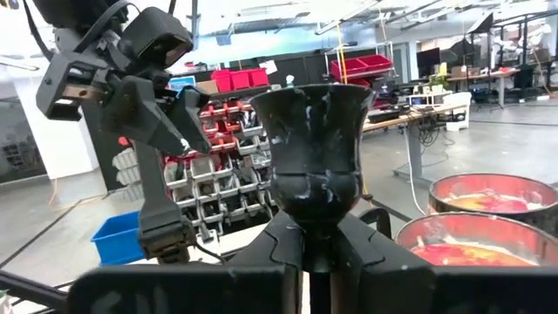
Prompt: For this image, determine the depth of point [41, 187]. I need it in feet. Number only.
Response: 15.3

Prompt: When you look at this photo, can you tell me which of the two, point [102, 65] or point [199, 126], is positioned farther away from the camera that took it?
Response: point [199, 126]

Prompt: Distance of point [438, 160] from the lens, in feet? Number only.
Response: 11.0

Prompt: Guess how far point [526, 15] is from the lens. I need it in feet. Number only.
Response: 15.9

Prompt: Please tell me the depth of point [24, 145] as seen from the camera. I need it in feet. Number only.
Response: 14.2

Prompt: Tell me if point [425, 164] is nearer to the camera than 8 feet. Reply YES or NO.
Response: NO

